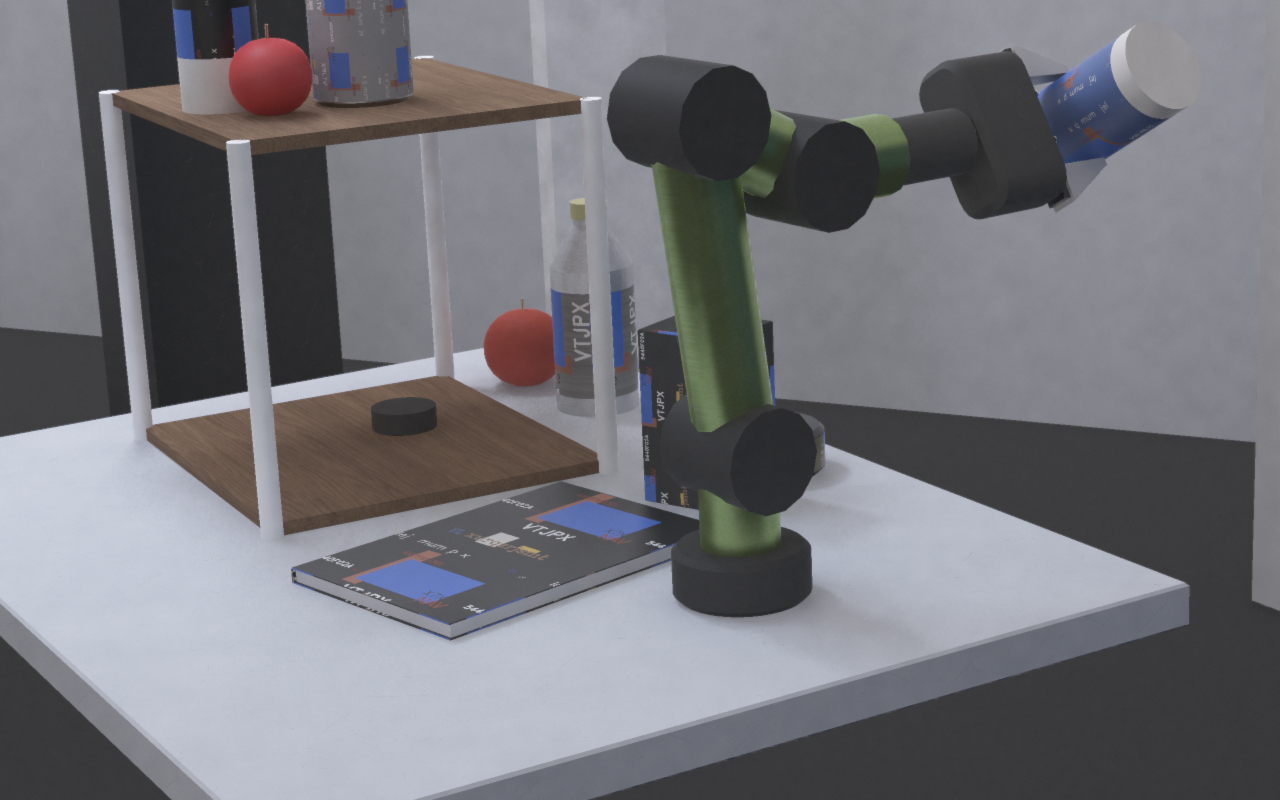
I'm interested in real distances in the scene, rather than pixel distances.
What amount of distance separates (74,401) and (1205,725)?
271.7 cm

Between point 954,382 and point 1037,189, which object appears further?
point 954,382

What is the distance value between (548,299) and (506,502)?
5.486 ft

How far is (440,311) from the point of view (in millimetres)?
2103

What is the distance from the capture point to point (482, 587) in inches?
62.80

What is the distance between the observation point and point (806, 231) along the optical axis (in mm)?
4811

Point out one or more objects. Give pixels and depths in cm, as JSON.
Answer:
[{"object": "cap", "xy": [404, 416], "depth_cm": 194.3}, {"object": "bottle", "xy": [578, 322], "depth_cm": 199.4}]

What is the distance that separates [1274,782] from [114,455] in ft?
5.665

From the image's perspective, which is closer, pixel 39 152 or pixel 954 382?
pixel 954 382

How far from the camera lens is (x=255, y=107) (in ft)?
5.762

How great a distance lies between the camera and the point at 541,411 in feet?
6.678

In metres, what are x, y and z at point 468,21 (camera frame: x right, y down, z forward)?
(-0.350, -0.773, 5.034)

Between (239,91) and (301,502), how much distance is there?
299 mm

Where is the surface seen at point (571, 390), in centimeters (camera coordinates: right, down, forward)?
(-5.6, -0.8, 201.4)

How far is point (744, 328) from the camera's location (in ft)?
4.979

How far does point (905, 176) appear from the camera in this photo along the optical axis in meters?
1.569

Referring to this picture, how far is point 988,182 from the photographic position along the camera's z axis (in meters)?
1.607

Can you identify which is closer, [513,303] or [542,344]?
[542,344]
